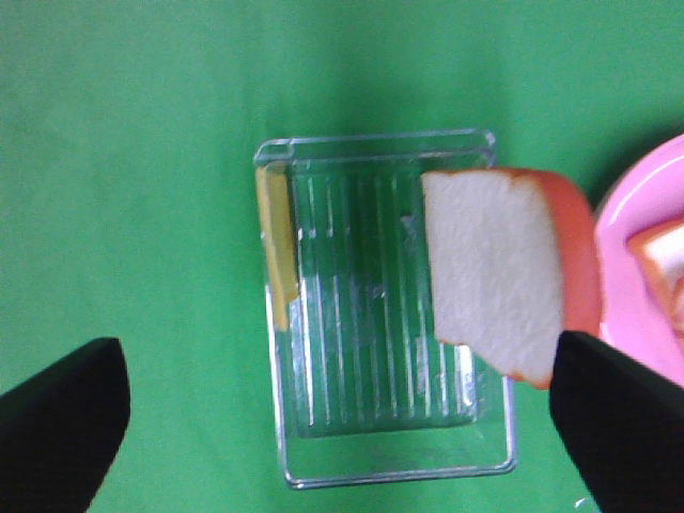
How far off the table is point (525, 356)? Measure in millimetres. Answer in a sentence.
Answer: Measured up from the table, point (525, 356) is at 108 mm.
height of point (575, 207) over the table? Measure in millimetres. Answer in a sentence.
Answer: Point (575, 207) is 132 mm above the table.
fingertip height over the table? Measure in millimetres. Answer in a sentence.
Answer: The fingertips are 220 mm off the table.
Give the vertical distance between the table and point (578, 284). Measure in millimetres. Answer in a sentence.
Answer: Relative to the table, the height of point (578, 284) is 137 mm.
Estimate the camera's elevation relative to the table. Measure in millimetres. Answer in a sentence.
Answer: The lens's height over the table is 340 mm.
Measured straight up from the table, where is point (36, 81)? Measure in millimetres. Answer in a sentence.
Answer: Measured up from the table, point (36, 81) is at 0 mm.
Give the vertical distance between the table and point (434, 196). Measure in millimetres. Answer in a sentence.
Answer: Relative to the table, the height of point (434, 196) is 21 mm.
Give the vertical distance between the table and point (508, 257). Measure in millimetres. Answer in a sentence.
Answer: Relative to the table, the height of point (508, 257) is 99 mm.
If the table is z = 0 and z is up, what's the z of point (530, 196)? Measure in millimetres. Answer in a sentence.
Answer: Measured up from the table, point (530, 196) is at 118 mm.
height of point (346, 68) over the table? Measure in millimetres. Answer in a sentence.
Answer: Relative to the table, the height of point (346, 68) is 0 mm.
